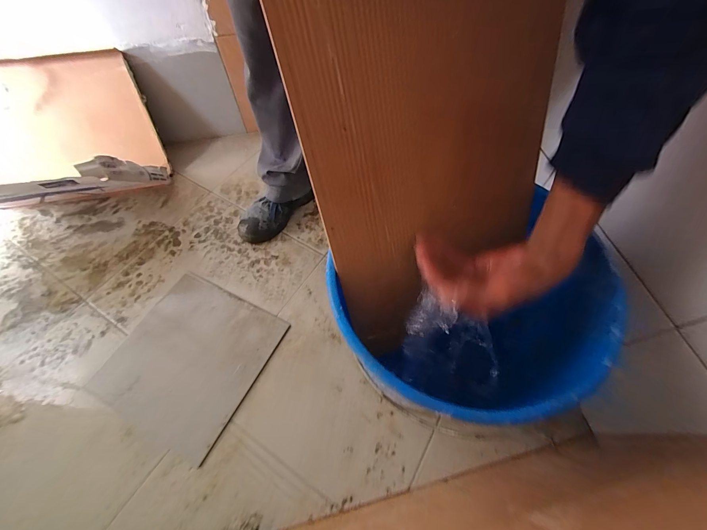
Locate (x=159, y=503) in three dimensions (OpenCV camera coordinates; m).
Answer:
(-0.327, 0.403, 0.509)

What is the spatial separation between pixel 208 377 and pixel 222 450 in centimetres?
13.5

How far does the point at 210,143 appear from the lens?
3.152 feet

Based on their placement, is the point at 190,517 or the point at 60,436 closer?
the point at 190,517

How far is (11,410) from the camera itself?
574 millimetres

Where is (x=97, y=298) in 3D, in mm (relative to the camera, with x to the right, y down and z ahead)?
(-590, 76, 694)

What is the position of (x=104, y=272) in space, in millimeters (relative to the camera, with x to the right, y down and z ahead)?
(-603, 18, 731)

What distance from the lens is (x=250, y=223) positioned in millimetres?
744

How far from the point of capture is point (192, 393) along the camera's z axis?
594 mm

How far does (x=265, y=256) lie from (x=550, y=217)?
0.62 m

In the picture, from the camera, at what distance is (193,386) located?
59.9 cm

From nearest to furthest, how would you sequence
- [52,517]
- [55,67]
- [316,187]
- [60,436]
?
[316,187] → [52,517] → [60,436] → [55,67]

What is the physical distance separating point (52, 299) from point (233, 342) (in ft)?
1.47

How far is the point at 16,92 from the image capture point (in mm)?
703

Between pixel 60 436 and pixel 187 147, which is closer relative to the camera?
pixel 60 436

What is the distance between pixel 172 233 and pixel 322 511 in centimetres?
71.2

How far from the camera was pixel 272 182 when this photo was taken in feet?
2.34

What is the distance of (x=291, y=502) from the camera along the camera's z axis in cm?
51.5

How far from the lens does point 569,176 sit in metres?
0.31

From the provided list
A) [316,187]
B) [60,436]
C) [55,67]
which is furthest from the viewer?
[55,67]

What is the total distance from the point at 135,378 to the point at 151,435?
0.394 feet

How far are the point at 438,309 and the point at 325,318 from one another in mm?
398

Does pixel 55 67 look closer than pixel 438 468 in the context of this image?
No
